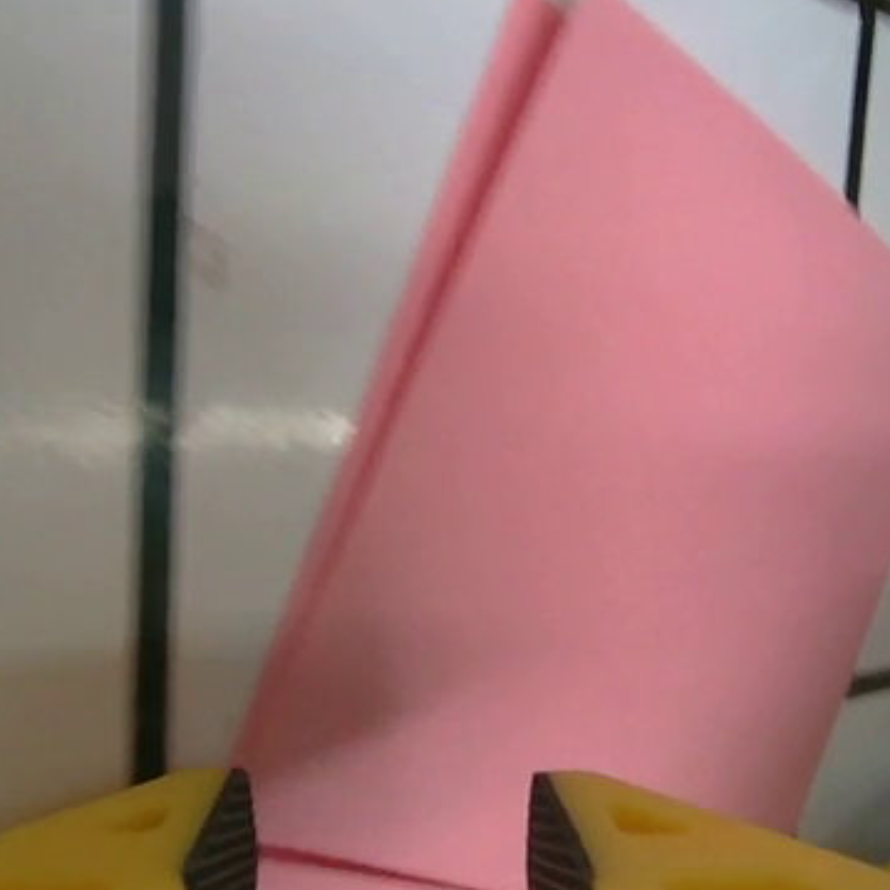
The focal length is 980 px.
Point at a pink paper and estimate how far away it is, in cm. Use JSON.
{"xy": [606, 556], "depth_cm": 11.9}
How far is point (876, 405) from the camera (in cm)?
14.5
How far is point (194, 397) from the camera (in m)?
0.09
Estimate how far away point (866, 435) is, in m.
0.14
